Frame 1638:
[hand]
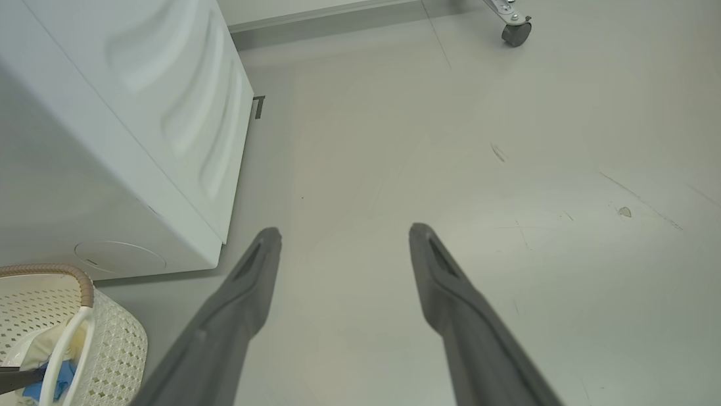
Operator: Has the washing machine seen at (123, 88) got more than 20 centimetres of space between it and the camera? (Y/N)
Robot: Y.
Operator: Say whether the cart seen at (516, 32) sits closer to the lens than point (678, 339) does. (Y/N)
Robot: N.
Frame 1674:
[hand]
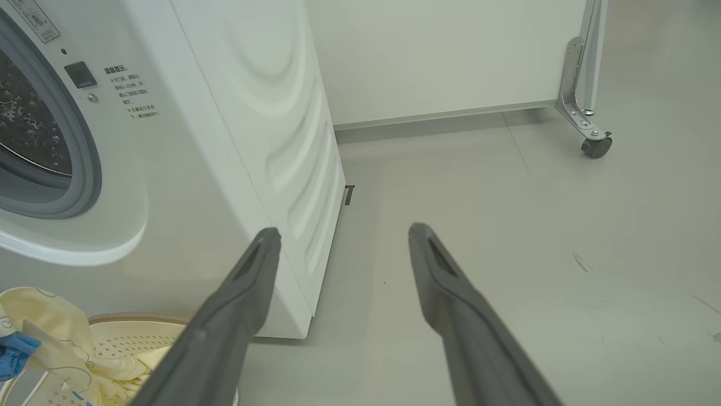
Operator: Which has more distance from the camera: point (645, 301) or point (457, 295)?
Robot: point (645, 301)
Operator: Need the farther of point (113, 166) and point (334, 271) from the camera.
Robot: point (334, 271)
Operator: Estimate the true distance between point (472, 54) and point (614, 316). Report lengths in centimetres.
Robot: 60.8
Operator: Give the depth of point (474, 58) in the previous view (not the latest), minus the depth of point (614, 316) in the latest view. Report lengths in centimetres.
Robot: 22.8
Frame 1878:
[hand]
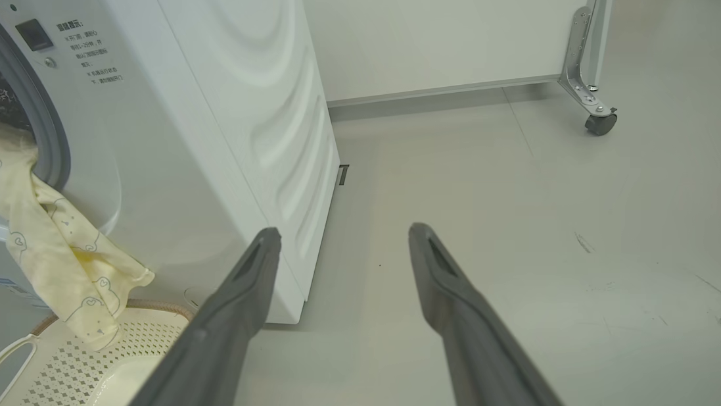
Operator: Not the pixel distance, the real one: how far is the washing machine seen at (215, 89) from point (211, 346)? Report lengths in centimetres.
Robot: 30.3
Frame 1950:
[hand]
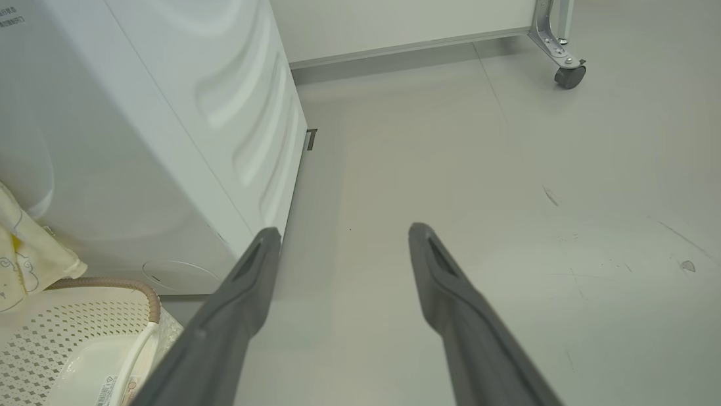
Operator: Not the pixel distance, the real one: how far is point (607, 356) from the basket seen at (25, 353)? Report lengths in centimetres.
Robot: 77.4
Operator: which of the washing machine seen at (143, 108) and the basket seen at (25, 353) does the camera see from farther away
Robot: basket
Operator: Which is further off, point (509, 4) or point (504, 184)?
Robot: point (509, 4)
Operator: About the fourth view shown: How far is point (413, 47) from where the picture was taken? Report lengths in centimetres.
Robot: 79.7
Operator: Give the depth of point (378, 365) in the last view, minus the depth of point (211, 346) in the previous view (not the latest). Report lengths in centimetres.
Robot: 35.4
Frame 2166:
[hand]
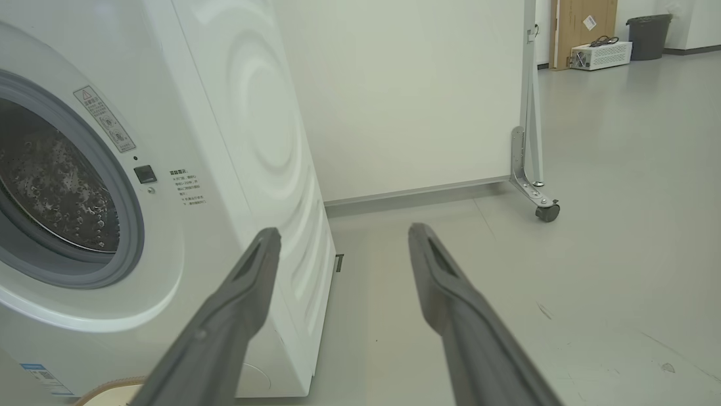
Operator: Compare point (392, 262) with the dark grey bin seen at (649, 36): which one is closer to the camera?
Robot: point (392, 262)
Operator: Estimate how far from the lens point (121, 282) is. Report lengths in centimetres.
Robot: 47.7
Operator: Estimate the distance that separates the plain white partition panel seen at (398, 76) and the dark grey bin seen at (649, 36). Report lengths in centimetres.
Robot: 233.3
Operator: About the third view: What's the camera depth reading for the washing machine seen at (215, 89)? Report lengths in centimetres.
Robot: 30.8
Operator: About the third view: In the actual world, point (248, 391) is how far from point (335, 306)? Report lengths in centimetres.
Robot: 17.5
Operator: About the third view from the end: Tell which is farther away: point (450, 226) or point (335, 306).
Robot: point (450, 226)
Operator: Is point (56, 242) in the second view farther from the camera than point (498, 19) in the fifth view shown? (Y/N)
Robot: N.
